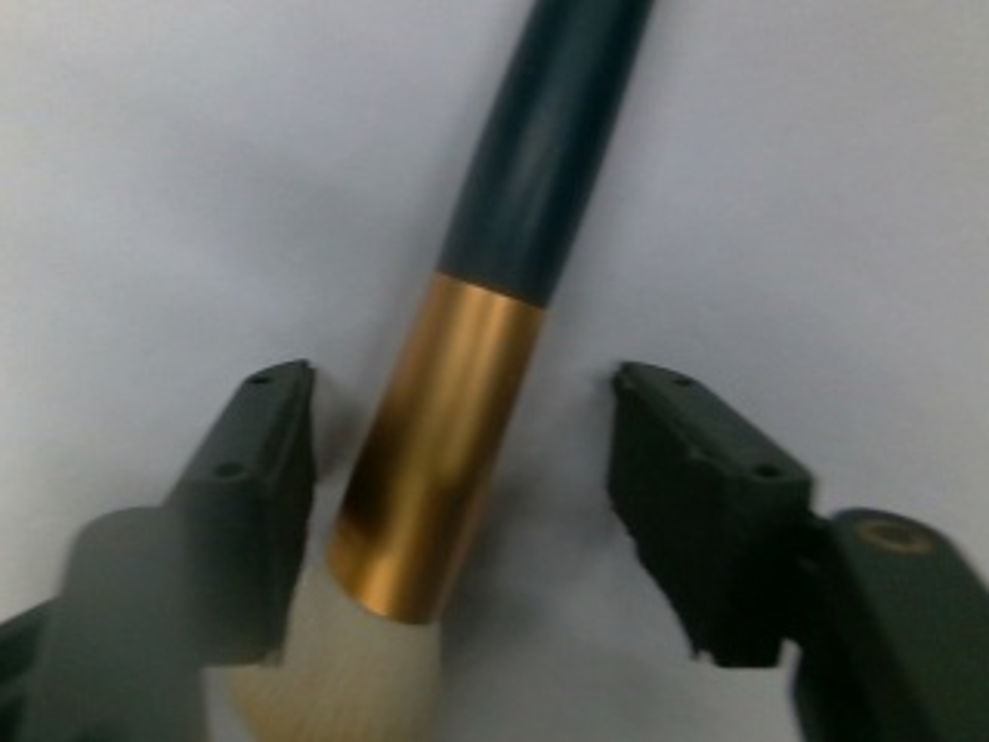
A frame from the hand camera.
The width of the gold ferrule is 0.7 inches.
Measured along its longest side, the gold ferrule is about 1.8 inches.
